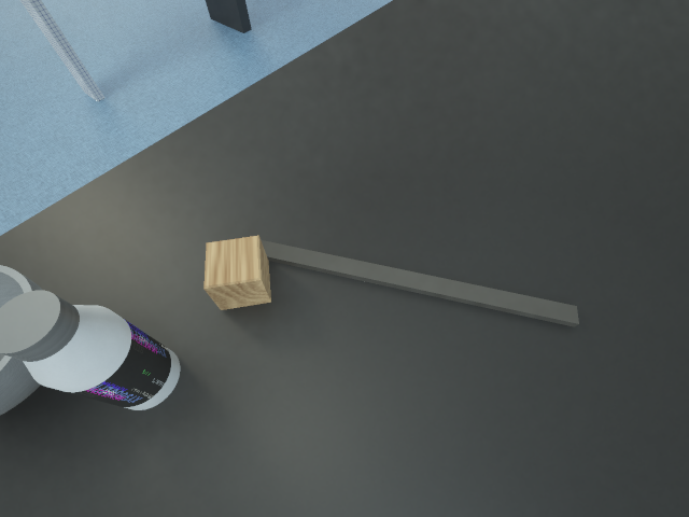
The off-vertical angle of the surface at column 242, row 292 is 0 deg.
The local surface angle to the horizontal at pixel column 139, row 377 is 90 deg.
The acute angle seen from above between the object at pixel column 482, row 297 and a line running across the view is 14 deg.
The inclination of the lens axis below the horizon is 58 deg.
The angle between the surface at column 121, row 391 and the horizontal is 90 deg.
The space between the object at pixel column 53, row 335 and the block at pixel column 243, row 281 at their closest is 1.8 inches.
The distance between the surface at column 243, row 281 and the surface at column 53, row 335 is 4.3 inches.
